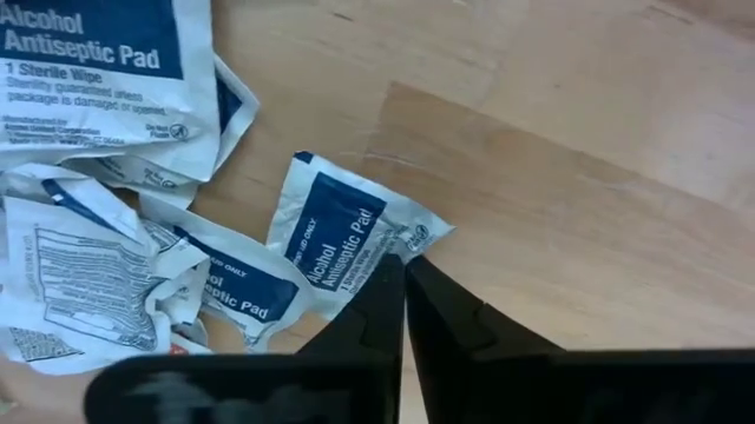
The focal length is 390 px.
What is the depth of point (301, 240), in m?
0.101
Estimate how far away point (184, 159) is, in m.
0.091
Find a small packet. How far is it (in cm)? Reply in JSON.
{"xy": [345, 222], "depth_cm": 9.8}
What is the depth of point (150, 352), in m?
0.120
